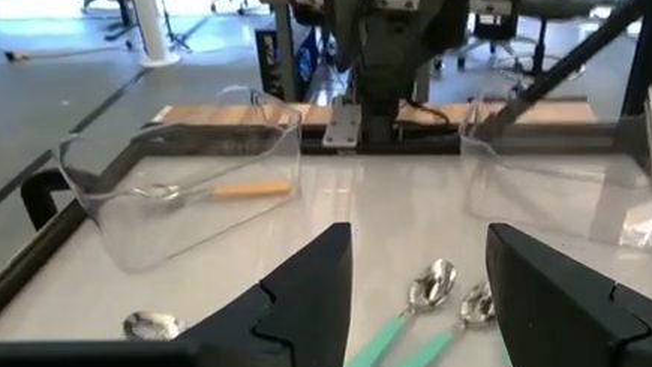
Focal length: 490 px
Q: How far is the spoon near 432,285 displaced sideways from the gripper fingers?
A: My estimate is 1.7 inches to the right.
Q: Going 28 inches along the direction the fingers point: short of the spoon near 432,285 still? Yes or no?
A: no
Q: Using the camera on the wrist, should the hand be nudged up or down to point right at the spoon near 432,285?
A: Down from the camera's view.
